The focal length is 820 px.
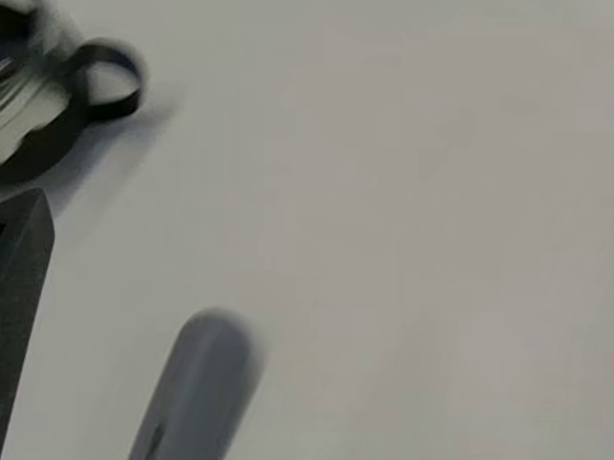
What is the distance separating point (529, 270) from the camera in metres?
0.256

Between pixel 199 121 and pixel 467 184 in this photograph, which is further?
pixel 199 121

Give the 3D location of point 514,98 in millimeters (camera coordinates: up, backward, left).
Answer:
(46, -285, -72)

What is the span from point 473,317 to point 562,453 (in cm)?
4.8

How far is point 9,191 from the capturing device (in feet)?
1.040

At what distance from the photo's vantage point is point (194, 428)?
0.241 metres

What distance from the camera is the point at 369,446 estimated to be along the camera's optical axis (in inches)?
9.58

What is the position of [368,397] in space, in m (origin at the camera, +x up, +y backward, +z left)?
(-0.051, -0.250, -0.019)

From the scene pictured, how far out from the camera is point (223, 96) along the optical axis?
1.033ft

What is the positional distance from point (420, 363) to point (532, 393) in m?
0.034

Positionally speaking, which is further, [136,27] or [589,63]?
[136,27]

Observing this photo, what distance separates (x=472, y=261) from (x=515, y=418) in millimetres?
52

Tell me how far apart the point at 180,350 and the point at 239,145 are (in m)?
0.088

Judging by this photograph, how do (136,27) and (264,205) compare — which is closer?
(264,205)

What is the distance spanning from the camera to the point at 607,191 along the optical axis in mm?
262

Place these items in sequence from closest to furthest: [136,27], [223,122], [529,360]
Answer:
[529,360] → [223,122] → [136,27]

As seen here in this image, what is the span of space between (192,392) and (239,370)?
1.7 centimetres

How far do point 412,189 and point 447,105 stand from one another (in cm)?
3.5

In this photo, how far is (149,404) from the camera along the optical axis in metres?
0.246

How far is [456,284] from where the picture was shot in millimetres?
260

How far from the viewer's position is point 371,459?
0.242 meters

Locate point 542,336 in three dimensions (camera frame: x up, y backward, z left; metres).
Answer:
(-0.032, -0.246, -0.071)

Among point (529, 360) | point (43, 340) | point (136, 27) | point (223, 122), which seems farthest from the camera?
point (136, 27)
